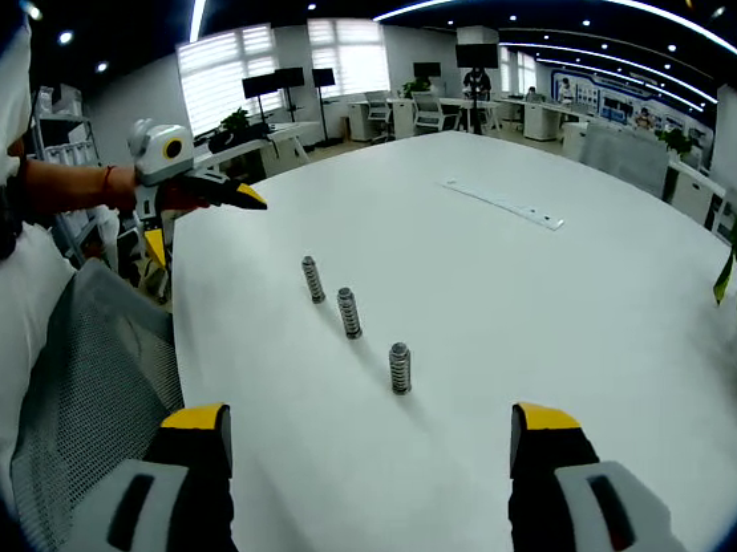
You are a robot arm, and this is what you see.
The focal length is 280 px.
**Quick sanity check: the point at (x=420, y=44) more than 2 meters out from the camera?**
yes

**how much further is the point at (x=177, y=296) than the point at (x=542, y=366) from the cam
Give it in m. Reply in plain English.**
Close to 0.16 meters.

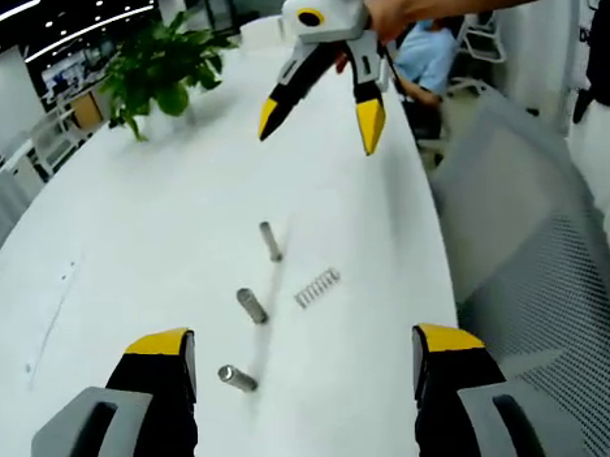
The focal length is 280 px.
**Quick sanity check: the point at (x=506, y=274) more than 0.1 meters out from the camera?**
yes

